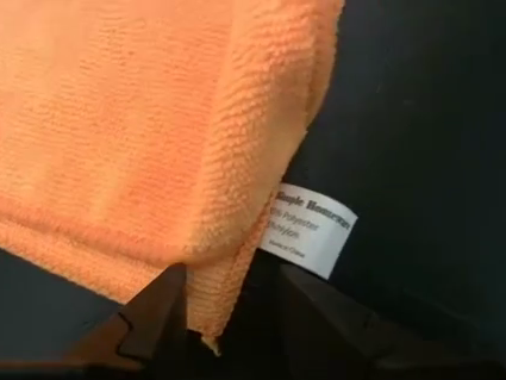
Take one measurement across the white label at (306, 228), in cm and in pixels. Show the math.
Actual size ≈ 2.4 cm
Edge pixels: (272, 212), (344, 246)
Size in the image = √((344 − 272)² + (246 − 212)²) = 80 px
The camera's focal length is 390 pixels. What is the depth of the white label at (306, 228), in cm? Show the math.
Distance = focal length × actual size ÷ size in the image = 390 × 2.4 ÷ 80 = 11.7 cm
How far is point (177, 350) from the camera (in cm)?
8.7
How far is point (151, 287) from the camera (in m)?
0.088
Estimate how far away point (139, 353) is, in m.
0.060
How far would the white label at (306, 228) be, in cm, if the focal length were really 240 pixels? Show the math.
Distance = focal length × actual size ÷ size in the image = 240 × 2.4 ÷ 80 = 7.2 cm
